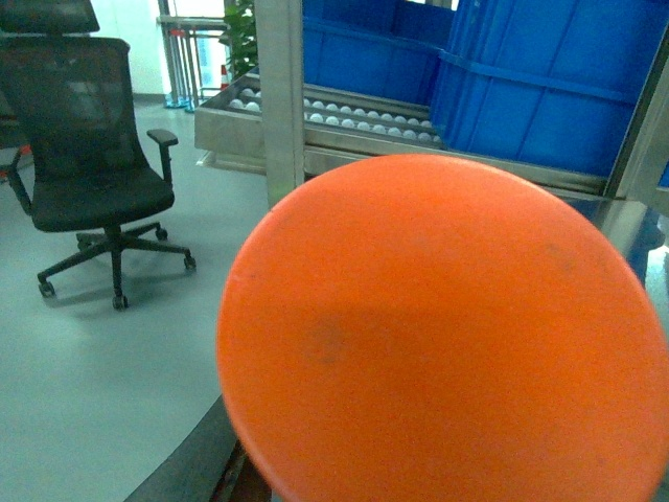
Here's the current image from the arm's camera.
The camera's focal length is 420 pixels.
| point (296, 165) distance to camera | 0.721 meters. |
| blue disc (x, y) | Not in view. |
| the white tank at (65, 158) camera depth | Not in view. |
